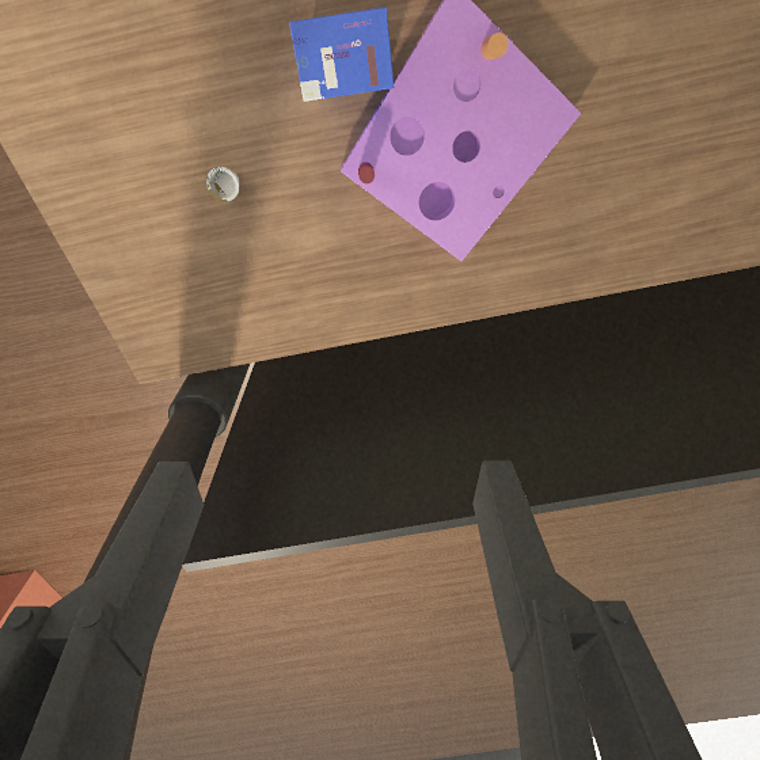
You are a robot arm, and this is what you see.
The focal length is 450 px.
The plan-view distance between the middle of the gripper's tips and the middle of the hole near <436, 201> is 106 millimetres.
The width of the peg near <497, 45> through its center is 20 millimetres.
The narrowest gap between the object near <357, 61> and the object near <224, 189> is 126 millimetres.
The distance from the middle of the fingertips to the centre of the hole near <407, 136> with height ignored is 93 millimetres.
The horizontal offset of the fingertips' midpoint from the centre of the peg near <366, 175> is 36 millimetres.
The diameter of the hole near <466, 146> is 32 millimetres.
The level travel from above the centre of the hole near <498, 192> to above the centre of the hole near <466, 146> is 66 millimetres.
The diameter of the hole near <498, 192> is 14 millimetres.
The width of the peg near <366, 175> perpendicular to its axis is 18 millimetres.
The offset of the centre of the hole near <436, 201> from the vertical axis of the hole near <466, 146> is 66 millimetres.
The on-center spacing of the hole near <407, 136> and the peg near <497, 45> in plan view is 116 millimetres.
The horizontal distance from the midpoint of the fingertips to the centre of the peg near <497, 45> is 209 millimetres.
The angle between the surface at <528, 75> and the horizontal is 0 degrees.
